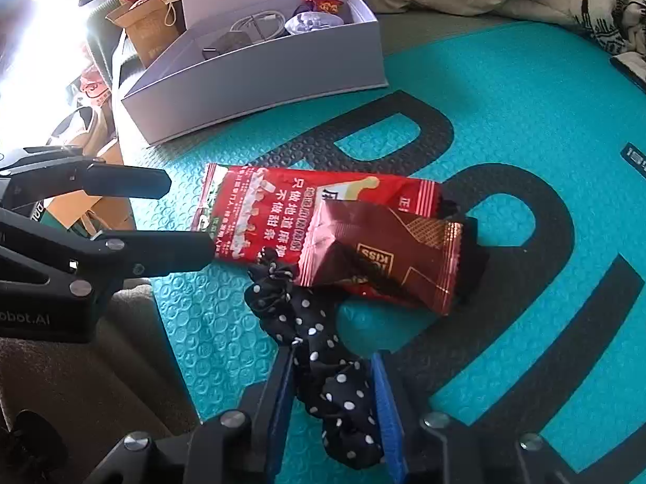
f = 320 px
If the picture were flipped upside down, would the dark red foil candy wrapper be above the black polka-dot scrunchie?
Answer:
No
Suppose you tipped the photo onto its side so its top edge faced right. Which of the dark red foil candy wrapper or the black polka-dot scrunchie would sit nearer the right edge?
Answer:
The dark red foil candy wrapper
